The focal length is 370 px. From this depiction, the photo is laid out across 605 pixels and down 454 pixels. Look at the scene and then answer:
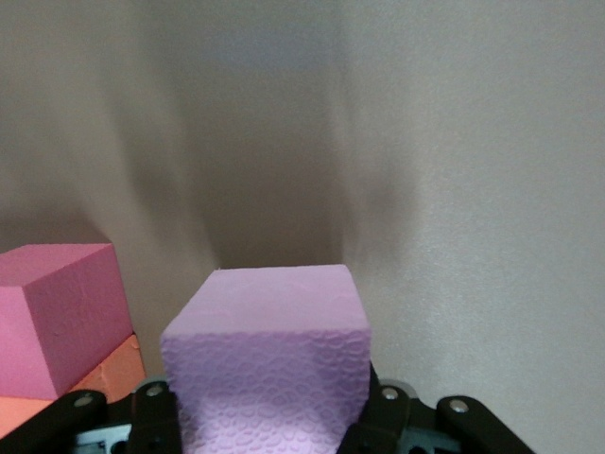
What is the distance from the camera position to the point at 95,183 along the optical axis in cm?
20.1

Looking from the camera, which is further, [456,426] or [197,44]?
[197,44]

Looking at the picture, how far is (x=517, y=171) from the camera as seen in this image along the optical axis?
0.538ft

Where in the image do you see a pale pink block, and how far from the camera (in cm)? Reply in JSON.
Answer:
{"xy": [269, 345], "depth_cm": 10.2}

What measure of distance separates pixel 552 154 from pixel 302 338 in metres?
0.139

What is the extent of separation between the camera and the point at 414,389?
0.666 feet

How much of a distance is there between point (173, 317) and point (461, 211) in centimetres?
17.1

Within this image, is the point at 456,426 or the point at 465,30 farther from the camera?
the point at 465,30

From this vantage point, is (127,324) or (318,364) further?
(127,324)

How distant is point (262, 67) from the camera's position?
0.169 metres

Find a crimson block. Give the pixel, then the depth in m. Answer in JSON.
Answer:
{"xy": [57, 312], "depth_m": 0.175}

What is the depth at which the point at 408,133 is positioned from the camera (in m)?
0.167

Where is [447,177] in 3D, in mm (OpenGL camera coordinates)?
(66, 25, -170)

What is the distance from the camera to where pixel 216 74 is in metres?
0.174

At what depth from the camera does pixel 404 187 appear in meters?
0.174

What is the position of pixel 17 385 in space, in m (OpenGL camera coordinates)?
(-0.138, -0.074, -0.175)

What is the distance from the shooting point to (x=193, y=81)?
0.579 ft

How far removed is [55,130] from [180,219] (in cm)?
8.3

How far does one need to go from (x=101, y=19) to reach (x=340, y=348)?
0.188 m
